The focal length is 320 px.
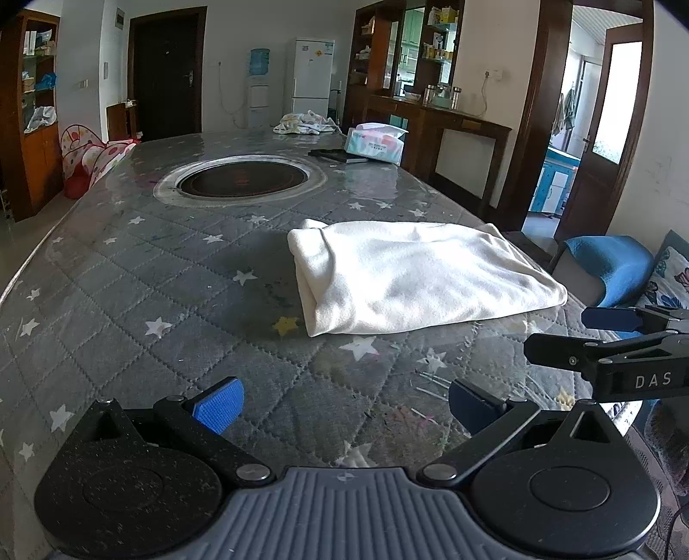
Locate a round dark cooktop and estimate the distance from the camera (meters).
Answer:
(243, 179), 0.523 meters

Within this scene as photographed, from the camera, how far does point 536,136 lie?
5.668 feet

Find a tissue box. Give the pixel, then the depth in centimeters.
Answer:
(375, 142), 64.0 centimeters

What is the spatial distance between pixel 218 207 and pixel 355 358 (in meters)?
0.32

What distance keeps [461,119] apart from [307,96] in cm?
262.6

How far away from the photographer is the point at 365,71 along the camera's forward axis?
3.53 meters

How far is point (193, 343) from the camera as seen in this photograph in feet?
0.72

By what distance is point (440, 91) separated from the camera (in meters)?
2.05

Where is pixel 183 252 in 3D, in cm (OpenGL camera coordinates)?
(-17.8, 5.4, -31.3)

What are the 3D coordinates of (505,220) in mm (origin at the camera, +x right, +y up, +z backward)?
(1196, 616, -2152)

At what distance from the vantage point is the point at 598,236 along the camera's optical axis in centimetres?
91.6

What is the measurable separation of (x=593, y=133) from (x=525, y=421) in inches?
109.09

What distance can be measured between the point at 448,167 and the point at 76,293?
9.281 ft

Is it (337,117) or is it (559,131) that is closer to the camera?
(559,131)

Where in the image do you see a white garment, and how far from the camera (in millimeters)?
(414, 276), 276 millimeters

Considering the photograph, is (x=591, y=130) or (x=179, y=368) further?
(x=591, y=130)

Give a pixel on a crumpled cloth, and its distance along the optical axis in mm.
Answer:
[306,123], 927 mm

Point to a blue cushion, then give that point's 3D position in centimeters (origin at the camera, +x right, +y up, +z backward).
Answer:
(612, 263), at (88.0, 12.9, -78.3)

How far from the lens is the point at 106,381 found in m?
0.18

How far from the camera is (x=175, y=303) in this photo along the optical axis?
249 millimetres

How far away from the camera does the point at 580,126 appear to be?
8.204 ft

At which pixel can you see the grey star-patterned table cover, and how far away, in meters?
[164, 293], 0.258 meters

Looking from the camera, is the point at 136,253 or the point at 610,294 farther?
the point at 610,294
